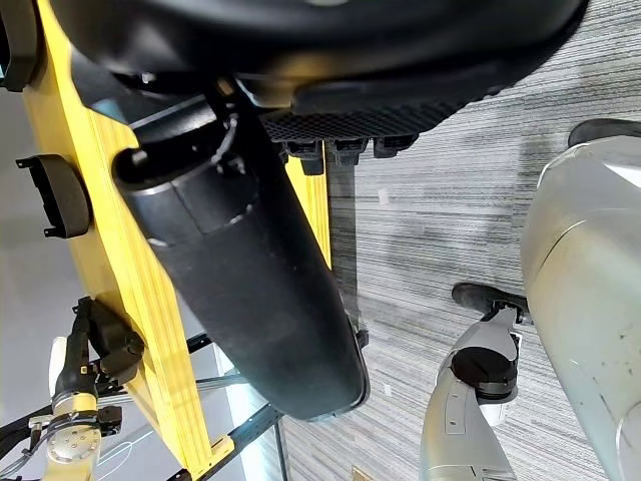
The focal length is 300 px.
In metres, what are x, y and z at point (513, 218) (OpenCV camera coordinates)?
(0.406, -0.062, 0.626)

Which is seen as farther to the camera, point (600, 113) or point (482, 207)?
point (482, 207)

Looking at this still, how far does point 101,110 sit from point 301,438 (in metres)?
1.712

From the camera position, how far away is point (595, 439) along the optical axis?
0.145m

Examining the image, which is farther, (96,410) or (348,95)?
(96,410)

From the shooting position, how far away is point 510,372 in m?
0.410

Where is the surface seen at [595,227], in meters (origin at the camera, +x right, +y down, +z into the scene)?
(0.162, -0.012, 0.175)

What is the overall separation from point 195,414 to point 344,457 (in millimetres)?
974

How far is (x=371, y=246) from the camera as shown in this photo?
872 mm

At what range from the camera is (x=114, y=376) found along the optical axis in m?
0.485

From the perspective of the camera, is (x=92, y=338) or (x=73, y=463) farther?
(x=92, y=338)

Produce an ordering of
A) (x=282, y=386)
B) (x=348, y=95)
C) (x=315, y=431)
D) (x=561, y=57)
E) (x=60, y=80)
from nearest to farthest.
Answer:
(x=348, y=95) → (x=282, y=386) → (x=60, y=80) → (x=561, y=57) → (x=315, y=431)

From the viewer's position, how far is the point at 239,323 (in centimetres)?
7.7

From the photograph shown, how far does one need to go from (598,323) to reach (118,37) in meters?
0.215

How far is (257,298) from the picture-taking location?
0.074 m

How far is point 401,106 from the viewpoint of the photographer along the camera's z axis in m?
0.060

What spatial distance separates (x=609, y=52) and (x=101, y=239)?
0.890 metres

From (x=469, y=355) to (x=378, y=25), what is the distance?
0.494 meters

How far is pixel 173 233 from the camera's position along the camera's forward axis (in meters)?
0.063

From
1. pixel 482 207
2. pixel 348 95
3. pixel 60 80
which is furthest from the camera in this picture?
pixel 482 207

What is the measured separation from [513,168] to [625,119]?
6.79 inches

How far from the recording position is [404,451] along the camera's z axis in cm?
102.7

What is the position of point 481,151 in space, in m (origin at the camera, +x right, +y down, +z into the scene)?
(0.342, -0.203, 0.632)
